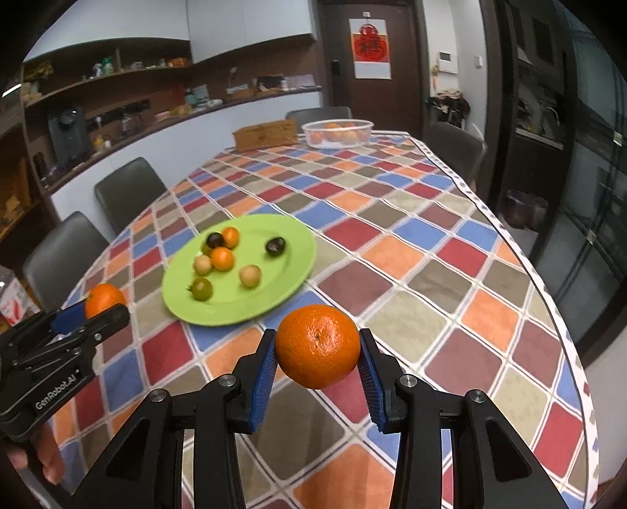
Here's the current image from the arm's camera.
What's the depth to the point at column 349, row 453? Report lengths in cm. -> 15
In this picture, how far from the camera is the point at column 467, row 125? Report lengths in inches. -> 58
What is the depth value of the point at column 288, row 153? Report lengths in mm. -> 771
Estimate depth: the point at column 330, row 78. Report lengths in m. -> 1.71
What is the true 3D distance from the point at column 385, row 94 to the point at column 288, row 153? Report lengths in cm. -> 179
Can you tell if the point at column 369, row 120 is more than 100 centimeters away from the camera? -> Yes.
